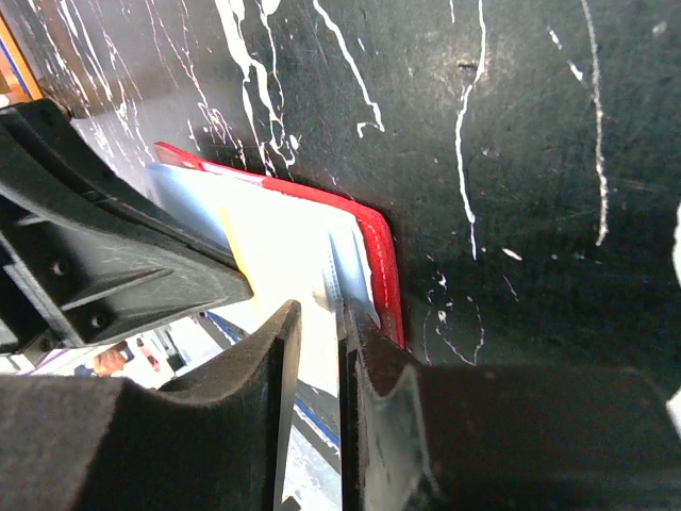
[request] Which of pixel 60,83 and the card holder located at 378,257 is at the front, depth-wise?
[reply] The card holder located at 378,257
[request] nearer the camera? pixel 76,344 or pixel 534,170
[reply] Pixel 534,170
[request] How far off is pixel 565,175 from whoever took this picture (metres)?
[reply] 0.074 m
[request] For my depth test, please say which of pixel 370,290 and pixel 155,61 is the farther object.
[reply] Pixel 155,61
